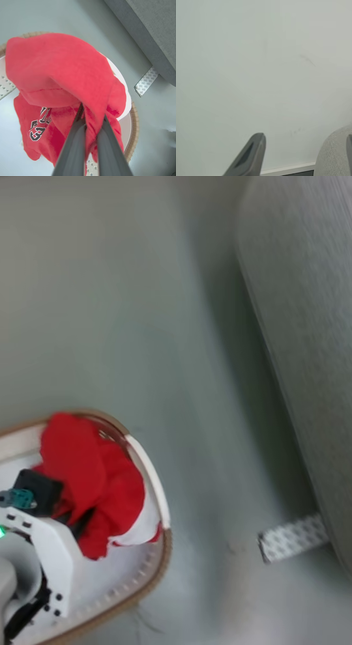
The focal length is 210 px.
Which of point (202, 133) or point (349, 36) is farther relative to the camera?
point (202, 133)

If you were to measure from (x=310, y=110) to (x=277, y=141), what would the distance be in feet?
0.494

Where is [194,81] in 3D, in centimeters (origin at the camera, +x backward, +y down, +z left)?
(-61.7, -1.4, 18.4)

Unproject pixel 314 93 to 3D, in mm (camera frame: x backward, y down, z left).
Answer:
(-601, 14, -145)

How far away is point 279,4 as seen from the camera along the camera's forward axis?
0.544m

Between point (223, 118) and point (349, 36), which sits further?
point (223, 118)

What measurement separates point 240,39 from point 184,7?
140 millimetres

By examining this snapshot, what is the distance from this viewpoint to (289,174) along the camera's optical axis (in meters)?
0.684

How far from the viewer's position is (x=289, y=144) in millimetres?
658

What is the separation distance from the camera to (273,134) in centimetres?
65.0

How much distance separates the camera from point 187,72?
612 mm

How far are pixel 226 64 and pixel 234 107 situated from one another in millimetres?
122

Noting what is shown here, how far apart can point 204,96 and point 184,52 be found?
4.80 inches

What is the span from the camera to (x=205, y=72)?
0.608 m

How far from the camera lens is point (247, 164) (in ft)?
0.278

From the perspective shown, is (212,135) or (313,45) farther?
(212,135)

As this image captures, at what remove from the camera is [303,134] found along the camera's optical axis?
0.643m

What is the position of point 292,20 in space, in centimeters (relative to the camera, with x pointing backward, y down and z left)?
(-55.1, -16.7, -7.2)

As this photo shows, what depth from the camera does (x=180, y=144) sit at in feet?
2.236

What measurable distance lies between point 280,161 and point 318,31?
424mm

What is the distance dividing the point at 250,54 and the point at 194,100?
0.208 metres
